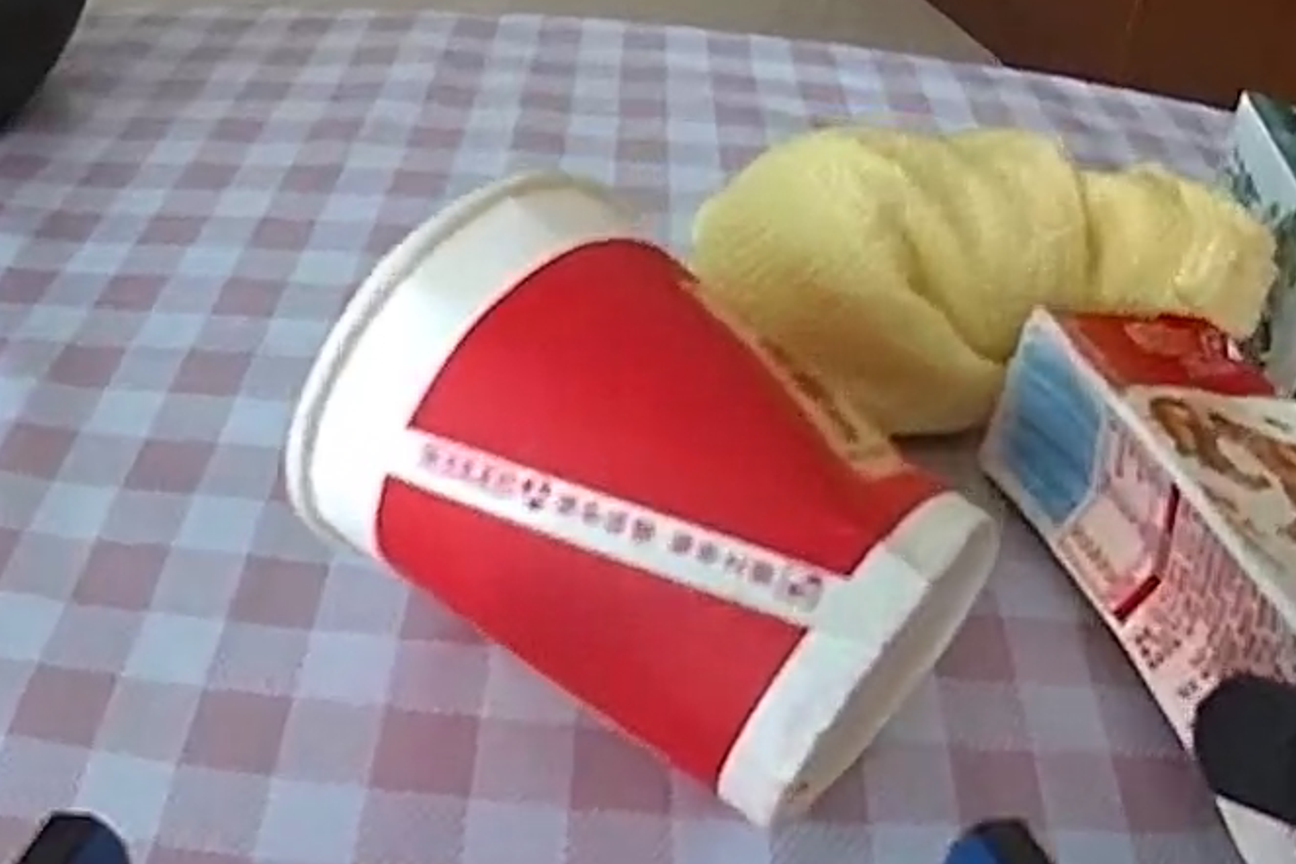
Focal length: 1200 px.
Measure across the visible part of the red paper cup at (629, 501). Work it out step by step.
Actual span ~ 5.4 cm
Edges: (522, 662), (745, 329)
Span in the image = sqrt((745 - 522)**2 + (662 - 329)**2) = 401 px
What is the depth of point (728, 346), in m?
0.156
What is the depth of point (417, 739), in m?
0.176
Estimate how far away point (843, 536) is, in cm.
13.6
